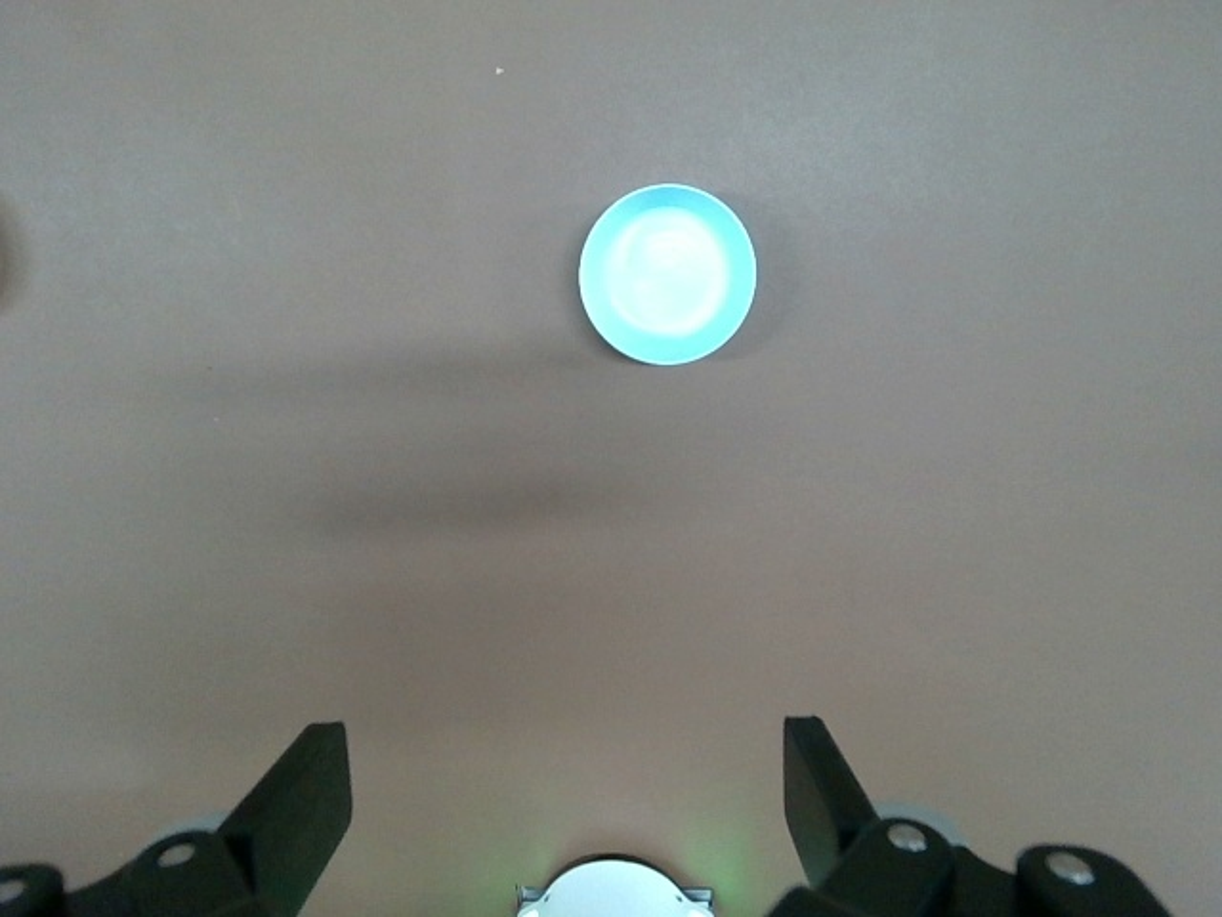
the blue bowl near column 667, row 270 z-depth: 545 mm
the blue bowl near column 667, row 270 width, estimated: 127 mm
